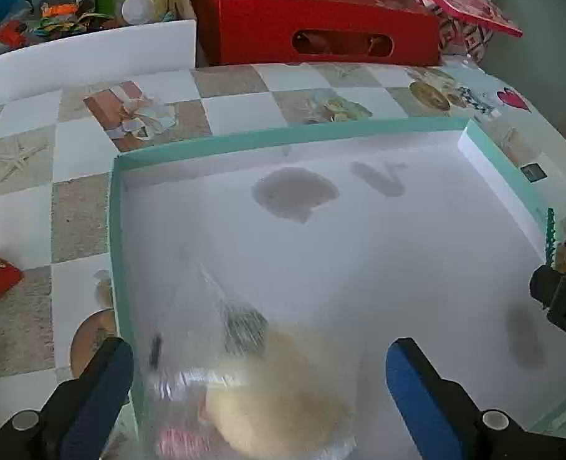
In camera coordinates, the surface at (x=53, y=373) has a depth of 0.160 m.
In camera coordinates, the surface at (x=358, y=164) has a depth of 0.281 m.
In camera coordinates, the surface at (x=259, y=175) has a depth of 0.259 m.
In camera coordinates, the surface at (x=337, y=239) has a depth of 0.235 m.
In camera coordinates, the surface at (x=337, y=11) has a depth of 0.428 m.
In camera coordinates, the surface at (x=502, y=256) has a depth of 0.246 m.
